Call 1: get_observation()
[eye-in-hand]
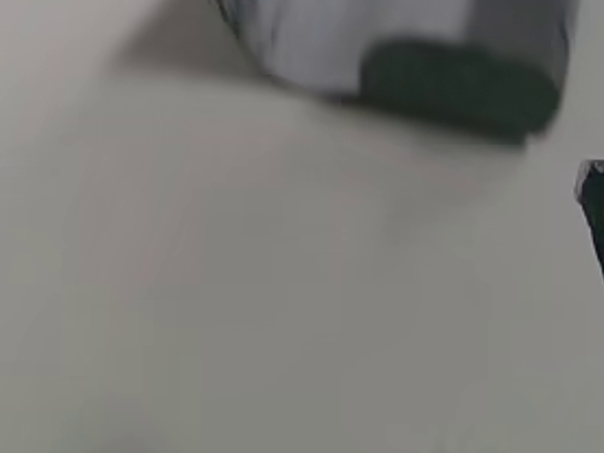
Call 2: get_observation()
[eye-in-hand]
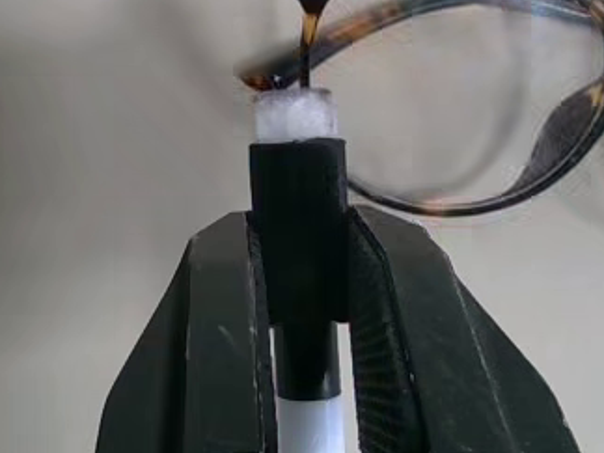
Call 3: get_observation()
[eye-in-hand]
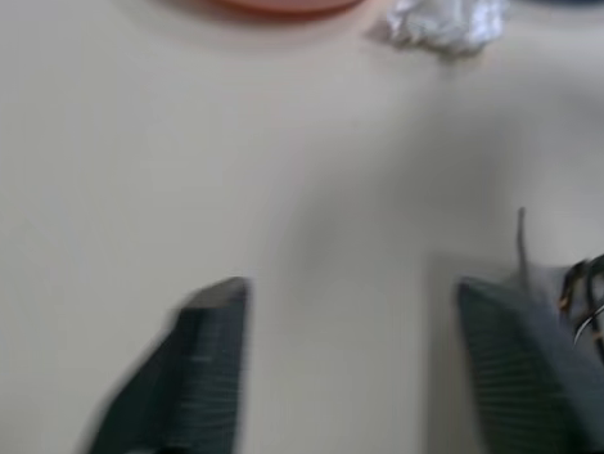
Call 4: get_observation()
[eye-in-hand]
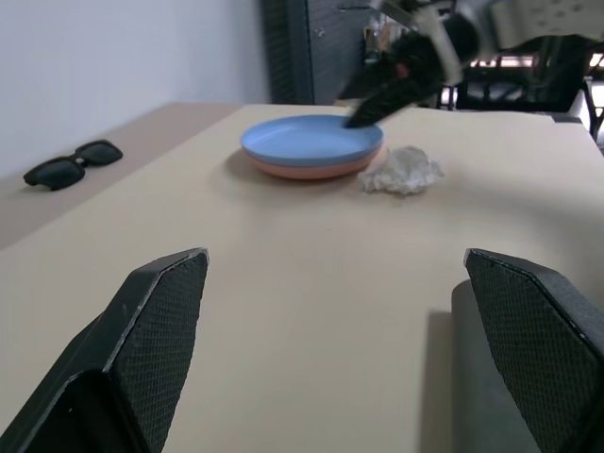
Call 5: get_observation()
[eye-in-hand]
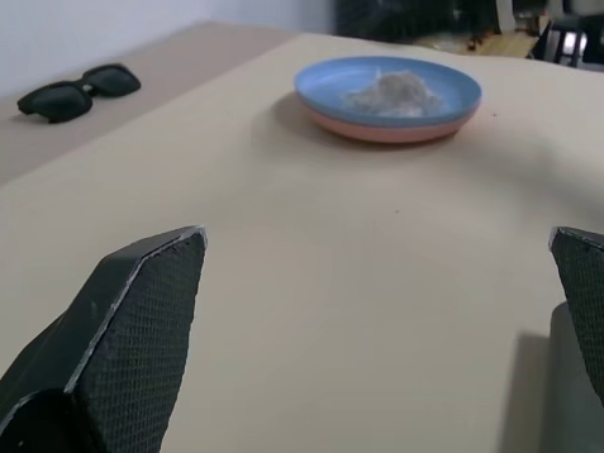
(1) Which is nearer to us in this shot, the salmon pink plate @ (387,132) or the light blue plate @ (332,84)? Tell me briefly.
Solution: Going with the salmon pink plate.
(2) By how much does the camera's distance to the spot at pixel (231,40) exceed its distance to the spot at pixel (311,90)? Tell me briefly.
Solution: Something like 235 millimetres.
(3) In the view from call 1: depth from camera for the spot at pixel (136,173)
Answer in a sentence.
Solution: The camera is 238 millimetres from the spot at pixel (136,173).
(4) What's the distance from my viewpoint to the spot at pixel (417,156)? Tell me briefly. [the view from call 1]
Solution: 250 millimetres from the camera.
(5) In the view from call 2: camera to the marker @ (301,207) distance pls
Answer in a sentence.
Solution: That's 99 millimetres.
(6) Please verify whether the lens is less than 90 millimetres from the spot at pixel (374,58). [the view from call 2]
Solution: no
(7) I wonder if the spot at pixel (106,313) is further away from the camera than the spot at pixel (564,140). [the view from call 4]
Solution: no
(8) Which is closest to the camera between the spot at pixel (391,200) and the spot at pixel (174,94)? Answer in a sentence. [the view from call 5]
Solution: The nearer one is the spot at pixel (391,200).
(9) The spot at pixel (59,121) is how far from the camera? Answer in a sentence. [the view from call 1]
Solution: I'd say 250 millimetres.
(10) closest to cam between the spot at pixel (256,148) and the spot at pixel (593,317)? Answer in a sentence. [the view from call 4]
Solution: The spot at pixel (593,317) is nearer.
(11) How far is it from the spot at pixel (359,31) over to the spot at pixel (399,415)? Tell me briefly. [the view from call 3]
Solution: Somewhere around 253 millimetres.
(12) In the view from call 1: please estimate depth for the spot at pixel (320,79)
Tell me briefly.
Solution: Depth: 265 millimetres.
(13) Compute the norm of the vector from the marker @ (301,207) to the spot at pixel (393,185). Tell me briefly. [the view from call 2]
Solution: About 47 millimetres apart.
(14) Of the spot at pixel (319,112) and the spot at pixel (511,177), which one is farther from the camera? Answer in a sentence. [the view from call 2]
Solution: The spot at pixel (511,177) sits farther back.
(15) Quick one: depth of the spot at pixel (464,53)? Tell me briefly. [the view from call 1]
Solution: Roughly 233 millimetres from the viewpoint.
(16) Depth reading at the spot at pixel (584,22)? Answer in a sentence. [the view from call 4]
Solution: The spot at pixel (584,22) sits about 298 millimetres away.
